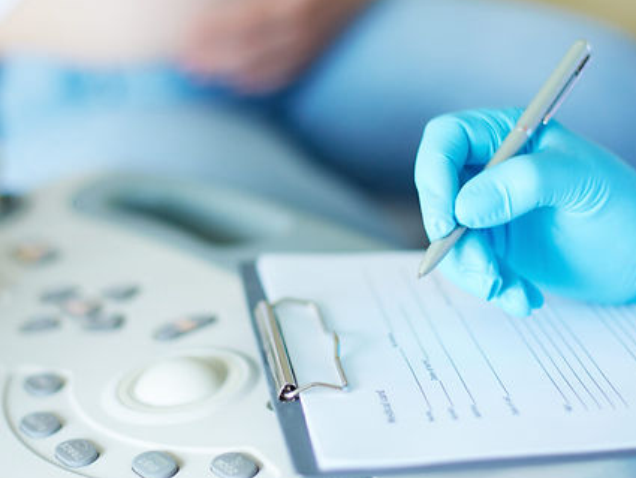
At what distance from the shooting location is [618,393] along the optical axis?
0.35m

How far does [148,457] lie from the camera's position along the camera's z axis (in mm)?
352

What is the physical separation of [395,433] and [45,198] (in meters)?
0.40

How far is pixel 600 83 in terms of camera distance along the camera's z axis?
2.76 feet

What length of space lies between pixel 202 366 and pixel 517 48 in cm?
58

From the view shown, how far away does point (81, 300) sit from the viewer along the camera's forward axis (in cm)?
49

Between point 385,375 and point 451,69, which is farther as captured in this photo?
point 451,69

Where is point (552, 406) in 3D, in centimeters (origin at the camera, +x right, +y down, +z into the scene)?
(9, 6, 35)

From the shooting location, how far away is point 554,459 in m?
0.32

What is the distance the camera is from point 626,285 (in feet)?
1.41

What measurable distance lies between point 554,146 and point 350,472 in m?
0.19

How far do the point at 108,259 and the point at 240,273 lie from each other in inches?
4.0

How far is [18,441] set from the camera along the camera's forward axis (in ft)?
1.24

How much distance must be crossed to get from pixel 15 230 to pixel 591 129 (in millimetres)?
516

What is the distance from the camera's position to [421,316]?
16.6 inches

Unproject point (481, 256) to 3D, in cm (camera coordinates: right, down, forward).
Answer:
(7, 1, 41)

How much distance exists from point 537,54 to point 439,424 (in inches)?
23.3

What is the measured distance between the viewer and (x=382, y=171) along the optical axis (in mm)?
938

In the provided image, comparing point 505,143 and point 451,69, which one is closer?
point 505,143

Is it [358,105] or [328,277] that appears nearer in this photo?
[328,277]

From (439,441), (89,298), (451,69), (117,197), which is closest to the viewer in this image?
(439,441)

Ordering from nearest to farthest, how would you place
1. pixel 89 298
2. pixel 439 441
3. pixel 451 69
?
1. pixel 439 441
2. pixel 89 298
3. pixel 451 69

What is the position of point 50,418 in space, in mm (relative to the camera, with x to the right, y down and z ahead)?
(-115, 77, 386)
